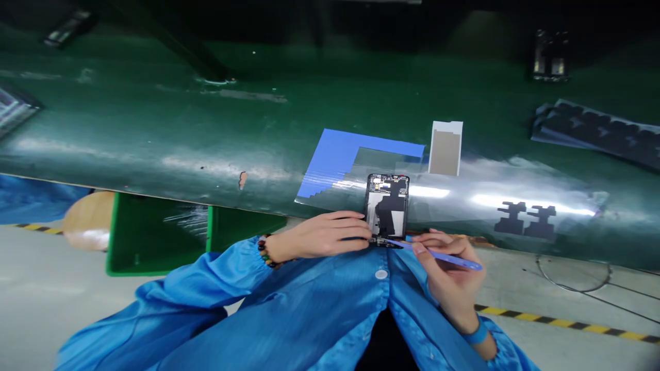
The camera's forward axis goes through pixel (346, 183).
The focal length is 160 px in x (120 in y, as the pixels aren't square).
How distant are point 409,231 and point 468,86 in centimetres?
40.1

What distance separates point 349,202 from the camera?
0.295 metres

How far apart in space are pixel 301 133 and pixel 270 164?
10.2cm

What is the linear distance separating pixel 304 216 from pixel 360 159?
17.7 centimetres

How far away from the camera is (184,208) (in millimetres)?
639

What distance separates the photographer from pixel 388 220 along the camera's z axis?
0.285m

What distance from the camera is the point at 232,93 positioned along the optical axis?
34.5 centimetres

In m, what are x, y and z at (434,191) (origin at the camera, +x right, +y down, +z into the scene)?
(0.161, 0.019, 0.293)

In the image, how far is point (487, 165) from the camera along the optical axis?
0.296 meters

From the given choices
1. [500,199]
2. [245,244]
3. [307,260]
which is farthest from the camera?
[307,260]

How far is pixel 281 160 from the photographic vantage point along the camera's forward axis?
31.4 cm

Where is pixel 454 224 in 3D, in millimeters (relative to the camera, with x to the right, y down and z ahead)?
(191, 95, 285)

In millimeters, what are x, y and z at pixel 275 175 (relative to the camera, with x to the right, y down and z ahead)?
(-139, -22, 311)

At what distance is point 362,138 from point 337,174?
10.8 centimetres

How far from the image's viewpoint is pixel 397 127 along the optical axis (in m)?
0.318

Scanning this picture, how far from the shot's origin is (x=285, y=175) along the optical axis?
0.309 m

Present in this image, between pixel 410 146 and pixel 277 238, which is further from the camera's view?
pixel 410 146

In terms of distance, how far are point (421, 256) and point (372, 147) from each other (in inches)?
9.83

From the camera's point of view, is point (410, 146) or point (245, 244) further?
point (410, 146)

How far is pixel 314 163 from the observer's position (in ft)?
1.020

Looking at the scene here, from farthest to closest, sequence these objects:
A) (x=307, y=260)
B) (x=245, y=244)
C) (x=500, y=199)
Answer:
1. (x=307, y=260)
2. (x=500, y=199)
3. (x=245, y=244)

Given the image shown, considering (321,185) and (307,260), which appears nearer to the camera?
(321,185)

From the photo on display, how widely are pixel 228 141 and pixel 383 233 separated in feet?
1.262
